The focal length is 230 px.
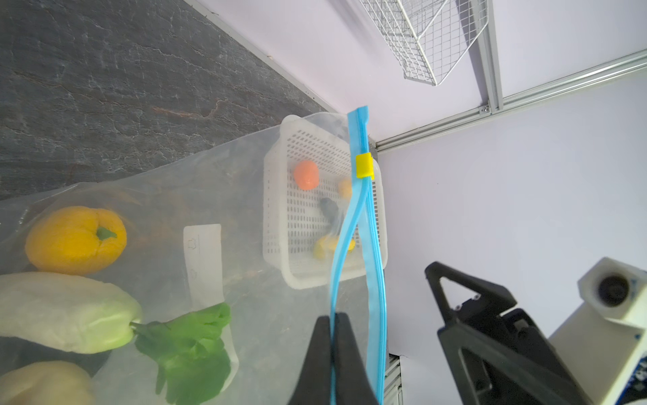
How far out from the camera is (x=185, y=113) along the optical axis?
0.348 meters

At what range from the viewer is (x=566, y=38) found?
1.621 ft

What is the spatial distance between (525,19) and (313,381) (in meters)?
0.673

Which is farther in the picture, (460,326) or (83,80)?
(83,80)

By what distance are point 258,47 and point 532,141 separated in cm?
77.3

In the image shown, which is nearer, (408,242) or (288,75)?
(288,75)

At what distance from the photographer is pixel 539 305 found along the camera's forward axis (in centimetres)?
60.1

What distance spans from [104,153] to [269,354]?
446mm

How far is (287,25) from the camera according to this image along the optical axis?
0.461m

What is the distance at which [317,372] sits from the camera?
66 mm

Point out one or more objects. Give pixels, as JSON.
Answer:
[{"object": "zipper", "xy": [360, 133]}]

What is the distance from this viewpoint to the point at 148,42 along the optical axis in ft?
1.062

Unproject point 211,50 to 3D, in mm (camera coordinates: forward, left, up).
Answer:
(398, 204, 244)

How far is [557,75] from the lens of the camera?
59.9 centimetres

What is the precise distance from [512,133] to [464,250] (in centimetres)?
35.9

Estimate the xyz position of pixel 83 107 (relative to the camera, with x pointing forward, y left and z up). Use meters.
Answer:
(0.262, 0.282, 0.099)

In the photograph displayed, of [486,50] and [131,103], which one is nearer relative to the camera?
[131,103]

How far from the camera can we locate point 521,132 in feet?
2.205
